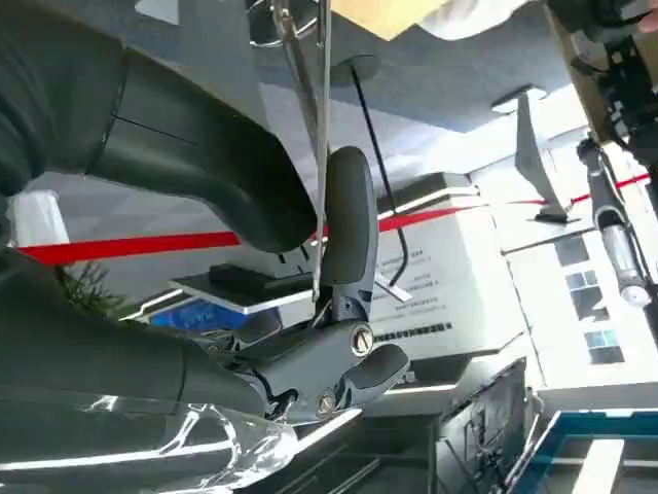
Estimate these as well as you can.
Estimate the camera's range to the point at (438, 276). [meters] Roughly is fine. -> 5.49
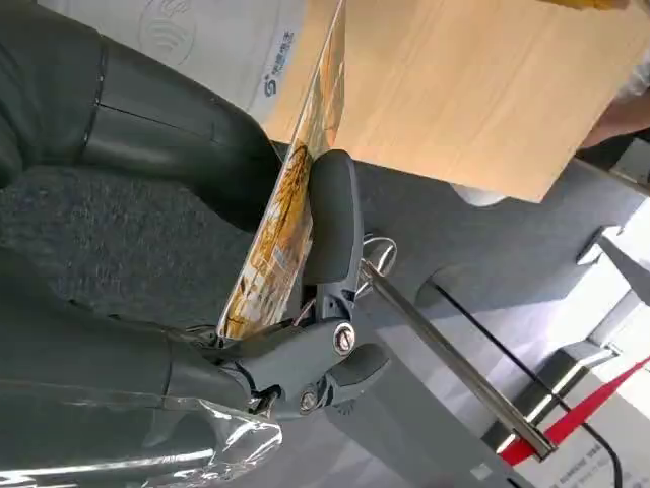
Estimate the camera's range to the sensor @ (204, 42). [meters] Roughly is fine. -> 0.22
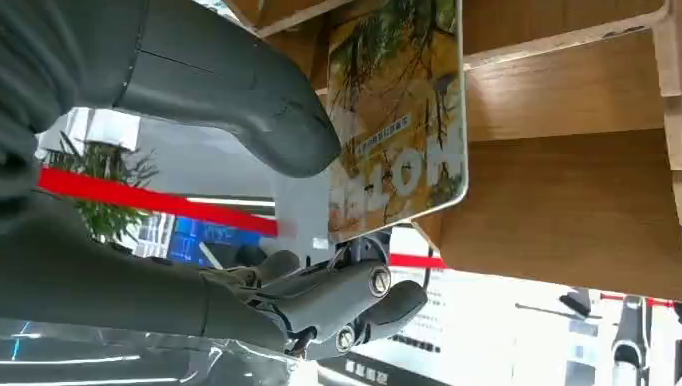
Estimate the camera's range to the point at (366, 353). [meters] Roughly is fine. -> 5.89
